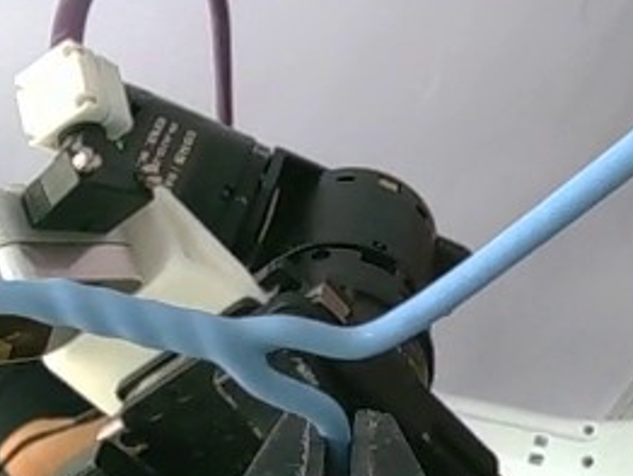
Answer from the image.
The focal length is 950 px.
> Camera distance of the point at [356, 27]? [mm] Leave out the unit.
688
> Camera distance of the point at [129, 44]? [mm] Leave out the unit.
691
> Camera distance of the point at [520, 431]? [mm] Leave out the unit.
510
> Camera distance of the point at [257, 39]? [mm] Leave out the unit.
692
